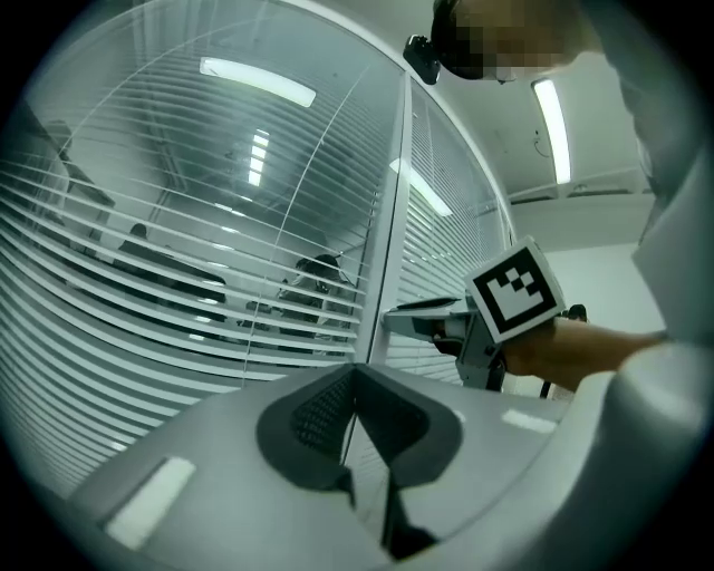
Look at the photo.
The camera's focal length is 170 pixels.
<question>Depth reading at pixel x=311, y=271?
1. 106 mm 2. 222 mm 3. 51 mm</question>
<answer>2</answer>
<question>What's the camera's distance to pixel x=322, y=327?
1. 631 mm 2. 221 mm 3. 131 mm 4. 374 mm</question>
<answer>2</answer>
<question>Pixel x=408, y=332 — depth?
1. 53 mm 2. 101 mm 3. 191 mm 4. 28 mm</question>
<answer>3</answer>
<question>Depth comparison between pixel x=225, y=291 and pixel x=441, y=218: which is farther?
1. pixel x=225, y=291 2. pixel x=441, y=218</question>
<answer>2</answer>
